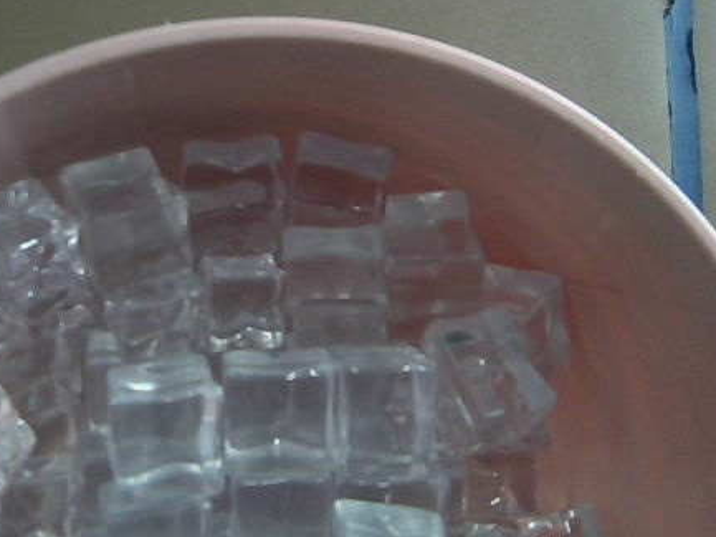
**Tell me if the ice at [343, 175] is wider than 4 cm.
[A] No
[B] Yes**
A

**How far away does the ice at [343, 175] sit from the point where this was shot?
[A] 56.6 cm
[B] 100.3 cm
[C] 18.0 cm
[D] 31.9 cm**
C

